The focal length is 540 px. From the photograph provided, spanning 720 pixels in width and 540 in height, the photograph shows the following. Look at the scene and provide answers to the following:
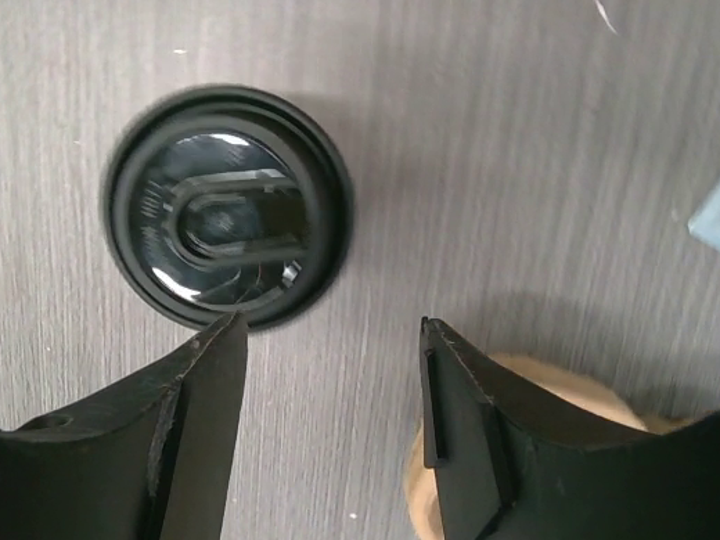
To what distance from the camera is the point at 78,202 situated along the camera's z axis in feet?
0.903

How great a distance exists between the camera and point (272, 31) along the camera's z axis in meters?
0.257

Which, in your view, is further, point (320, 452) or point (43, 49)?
point (320, 452)

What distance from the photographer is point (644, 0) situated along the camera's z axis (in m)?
0.261

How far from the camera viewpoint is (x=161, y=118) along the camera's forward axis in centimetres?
17.2

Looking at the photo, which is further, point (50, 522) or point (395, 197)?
point (395, 197)

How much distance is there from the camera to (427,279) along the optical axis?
0.295m

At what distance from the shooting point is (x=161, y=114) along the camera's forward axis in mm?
173

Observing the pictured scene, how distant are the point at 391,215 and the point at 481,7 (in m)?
0.108

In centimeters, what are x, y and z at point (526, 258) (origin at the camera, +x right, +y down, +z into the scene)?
(8.9, -0.6, 29.4)

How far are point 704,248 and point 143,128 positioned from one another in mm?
287

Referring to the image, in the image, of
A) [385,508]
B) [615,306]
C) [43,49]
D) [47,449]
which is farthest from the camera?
[385,508]

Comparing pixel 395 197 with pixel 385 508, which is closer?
pixel 395 197

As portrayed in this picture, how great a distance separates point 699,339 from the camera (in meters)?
0.311

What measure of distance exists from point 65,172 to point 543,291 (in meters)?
0.260

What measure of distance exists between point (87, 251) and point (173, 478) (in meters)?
0.233

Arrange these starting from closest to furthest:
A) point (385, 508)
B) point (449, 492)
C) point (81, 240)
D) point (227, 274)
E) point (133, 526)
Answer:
point (133, 526), point (449, 492), point (227, 274), point (81, 240), point (385, 508)

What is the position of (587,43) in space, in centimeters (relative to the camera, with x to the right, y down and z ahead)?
(11.1, -11.0, 26.5)

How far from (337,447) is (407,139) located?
182 mm

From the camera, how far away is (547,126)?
275 mm

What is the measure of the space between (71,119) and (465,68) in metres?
0.198

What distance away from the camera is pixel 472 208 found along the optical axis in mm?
285

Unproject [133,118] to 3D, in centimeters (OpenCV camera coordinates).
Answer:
(-11.3, -7.6, 26.5)
